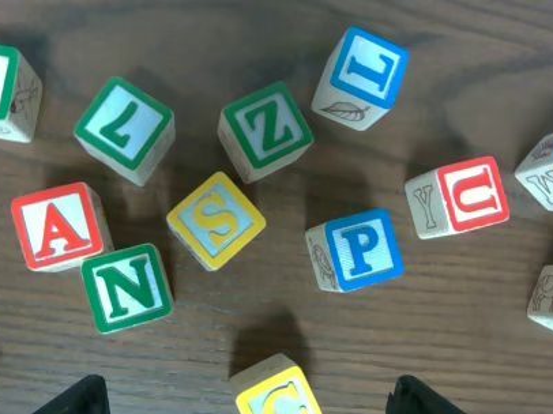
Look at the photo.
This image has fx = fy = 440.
Before I do anything, I need to know how wide the blue-edged cube located at column 353, row 243 is. [centimetres]
Answer:
Approx. 3.8 centimeters.
Before the grasp: does the yellow block located at column 217, row 219 fit within a 5 centimeters grip aperture? (Y/N)
Answer:
Y.
Set the gripper width for the green block located at column 123, row 274: how wide is it? [centimetres]
Answer:
Approx. 3.1 centimeters.
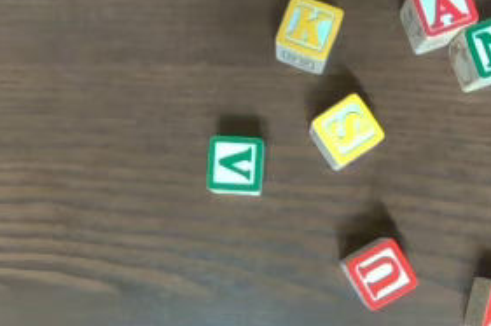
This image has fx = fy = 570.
Before I do anything, I need to know how wide the yellow-faced cube located at column 346, row 131 is. [centimetres]
Answer:
Approx. 3.3 centimeters.
